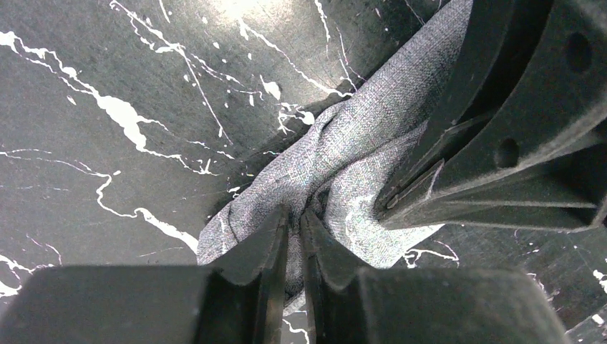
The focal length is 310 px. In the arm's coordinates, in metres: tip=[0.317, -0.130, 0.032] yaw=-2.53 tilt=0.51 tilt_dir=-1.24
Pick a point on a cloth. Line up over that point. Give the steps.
Cloth: at (329, 173)
Going straight down, the gripper lands at: (293, 211)
Error right in the picture ≈ 0.018 m
Error up in the picture ≈ 0.018 m
Picture right, in the arm's axes = (cos(yaw), sin(yaw)) = (cos(-2.53), sin(-2.53)) = (-0.819, -0.574)
Picture up, in the arm's axes = (-sin(yaw), cos(yaw)) = (0.574, -0.819)
Move = error right × picture right + error up × picture up = 0.018 × (-0.819, -0.574) + 0.018 × (0.574, -0.819) = (-0.004, -0.025) m
Target = tip + move = (0.317, -0.130) + (-0.004, -0.025) = (0.313, -0.155) m
Distance to move = √((-0.004)² + (-0.025)²) = 0.025 m
Already lined up (within 0.02 m)? 0.025 ≥ 0.02, so no
